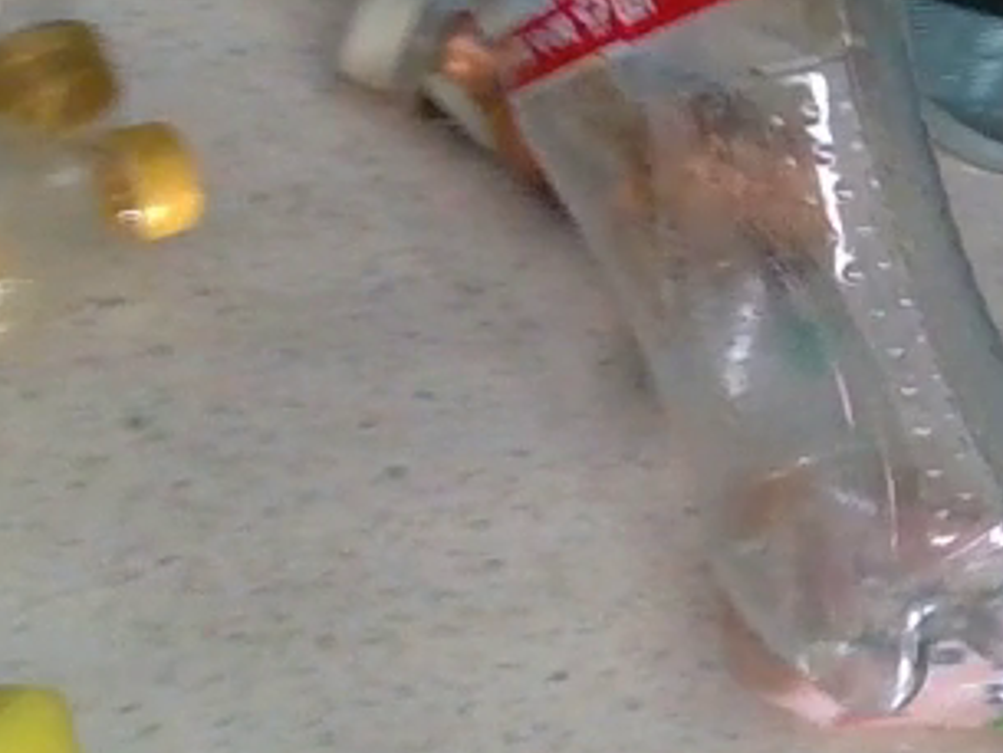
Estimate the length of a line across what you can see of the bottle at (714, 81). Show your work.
True size: about 6.0 cm
Edges: (535, 147), (900, 14)
Apparent size = sqrt((900 - 535)^2 + (147 - 14)^2) = 388 px
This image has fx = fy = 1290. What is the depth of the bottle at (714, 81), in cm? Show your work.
Distance = focal length * true size / apparent size = 1290 * 6.0 / 388 = 19.9 cm
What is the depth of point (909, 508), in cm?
21.7
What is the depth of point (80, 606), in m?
0.32
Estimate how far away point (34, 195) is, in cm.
31.1
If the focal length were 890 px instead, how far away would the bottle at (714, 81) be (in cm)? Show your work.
Distance = focal length * true size / apparent size = 890 * 6.0 / 388 = 13.8 cm
